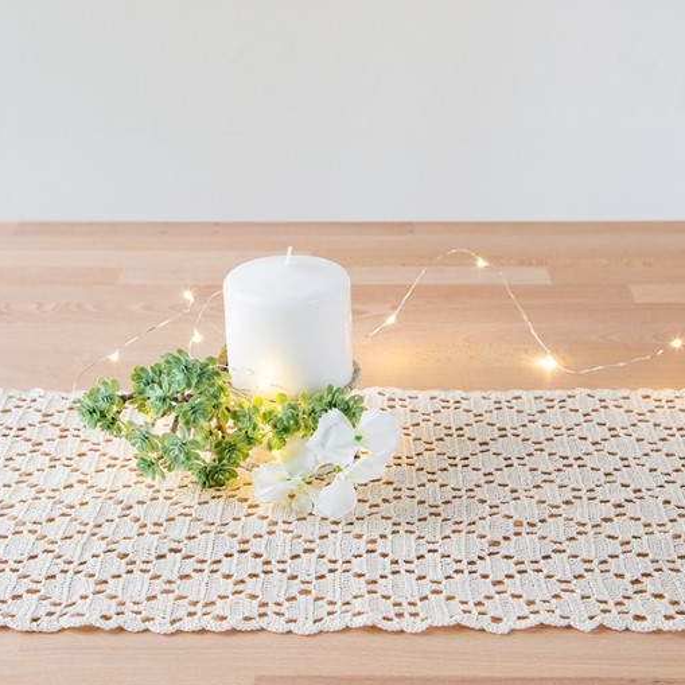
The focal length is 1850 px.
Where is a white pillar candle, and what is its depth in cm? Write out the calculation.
Position in the image: (288, 325)
Opposite edges: (279, 256), (298, 392)
Apparent span = sqrt((298 - 279)**2 + (392 - 256)**2) = 137 px
True span ~ 8.1 cm
Distance = focal length * true span / apparent span = 1850 * 8.1 / 137 = 109.4 cm
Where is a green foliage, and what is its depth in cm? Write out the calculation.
Position in the image: (202, 419)
Opposite edges: (78, 413), (358, 419)
Apparent span = sqrt((358 - 78)**2 + (419 - 413)**2) = 280 px
True span ~ 16.1 cm
Distance = focal length * true span / apparent span = 1850 * 16.1 / 280 = 106.4 cm
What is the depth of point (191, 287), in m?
1.425
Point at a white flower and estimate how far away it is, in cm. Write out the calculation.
Position in the image: (354, 439)
Opposite edges: (308, 443), (399, 429)
Apparent span = sqrt((399 - 308)**2 + (443 - 429)**2) = 92 px
True span ~ 5.2 cm
Distance = focal length * true span / apparent span = 1850 * 5.2 / 92 = 104.6 cm
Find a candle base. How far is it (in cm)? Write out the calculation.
Position in the image: (253, 393)
Opposite edges: (220, 365), (359, 381)
Apparent span = sqrt((359 - 220)**2 + (381 - 365)**2) = 140 px
True span ~ 8.5 cm
Distance = focal length * true span / apparent span = 1850 * 8.5 / 140 = 112.3 cm
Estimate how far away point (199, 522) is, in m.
1.054
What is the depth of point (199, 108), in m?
1.644
